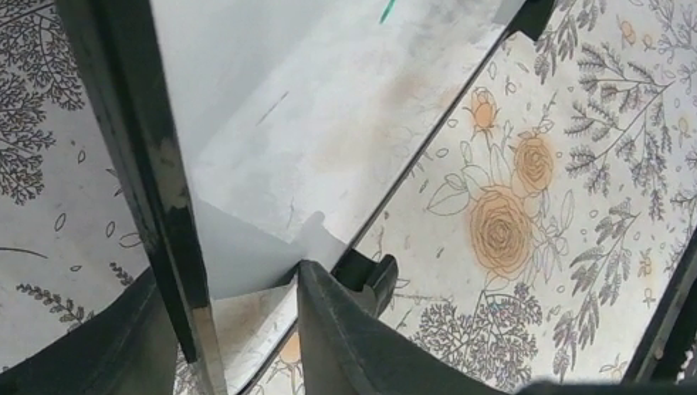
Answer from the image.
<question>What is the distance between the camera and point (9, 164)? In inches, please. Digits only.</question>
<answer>6.5</answer>
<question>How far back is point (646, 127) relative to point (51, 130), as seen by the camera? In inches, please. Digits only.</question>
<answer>7.6</answer>
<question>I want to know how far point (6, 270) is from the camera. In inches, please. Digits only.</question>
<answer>6.4</answer>
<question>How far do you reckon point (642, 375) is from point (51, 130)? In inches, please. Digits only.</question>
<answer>12.2</answer>
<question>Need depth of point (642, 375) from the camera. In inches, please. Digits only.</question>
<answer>13.3</answer>
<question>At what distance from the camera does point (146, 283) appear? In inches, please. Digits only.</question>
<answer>4.7</answer>
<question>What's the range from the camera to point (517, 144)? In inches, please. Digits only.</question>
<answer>11.9</answer>
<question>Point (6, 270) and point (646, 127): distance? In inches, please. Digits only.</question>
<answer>13.3</answer>
